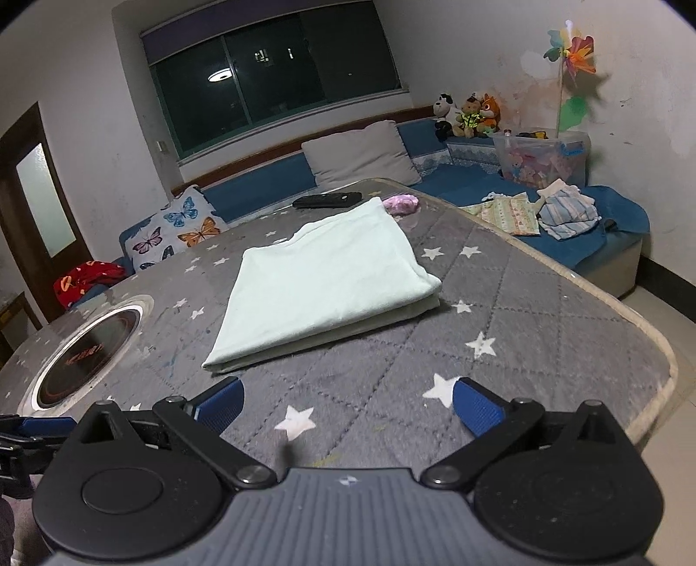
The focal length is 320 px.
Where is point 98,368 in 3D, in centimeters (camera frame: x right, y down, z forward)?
(-32.0, 8.5, 32.0)

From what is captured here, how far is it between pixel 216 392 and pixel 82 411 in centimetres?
28.8

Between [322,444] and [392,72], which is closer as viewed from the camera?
[322,444]

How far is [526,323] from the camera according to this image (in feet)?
0.630

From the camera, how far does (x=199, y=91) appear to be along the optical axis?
2142mm

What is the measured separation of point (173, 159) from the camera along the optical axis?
7.233 ft

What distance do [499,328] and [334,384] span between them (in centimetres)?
11.4

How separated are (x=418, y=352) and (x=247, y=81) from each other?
291.8 cm

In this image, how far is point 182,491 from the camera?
4.7 centimetres

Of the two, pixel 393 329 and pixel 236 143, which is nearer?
pixel 393 329

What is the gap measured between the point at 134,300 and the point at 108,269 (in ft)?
4.841

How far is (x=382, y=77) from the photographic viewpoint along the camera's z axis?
94.78 inches

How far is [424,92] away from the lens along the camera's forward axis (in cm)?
216.2

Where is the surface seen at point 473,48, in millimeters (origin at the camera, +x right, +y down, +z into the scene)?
(743, -1500, 1371)

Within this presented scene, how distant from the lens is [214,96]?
2.200 metres

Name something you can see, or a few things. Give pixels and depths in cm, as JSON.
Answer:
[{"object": "star-patterned worktop", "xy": [522, 304], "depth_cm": 20.8}]

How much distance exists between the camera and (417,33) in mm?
1773

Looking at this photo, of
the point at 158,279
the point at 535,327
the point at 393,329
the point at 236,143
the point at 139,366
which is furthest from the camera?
the point at 236,143
